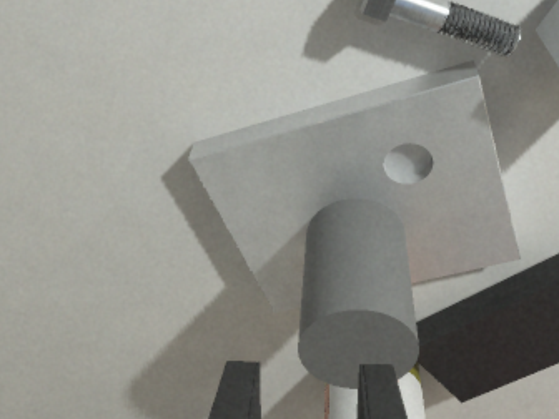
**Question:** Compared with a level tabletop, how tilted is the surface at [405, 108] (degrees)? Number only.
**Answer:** 1

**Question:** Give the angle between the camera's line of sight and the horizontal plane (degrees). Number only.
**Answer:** 51

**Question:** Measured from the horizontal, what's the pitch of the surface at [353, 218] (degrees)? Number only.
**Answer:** 90

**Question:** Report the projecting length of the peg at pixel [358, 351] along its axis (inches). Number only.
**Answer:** 2

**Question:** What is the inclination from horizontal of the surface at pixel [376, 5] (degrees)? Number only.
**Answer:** 1

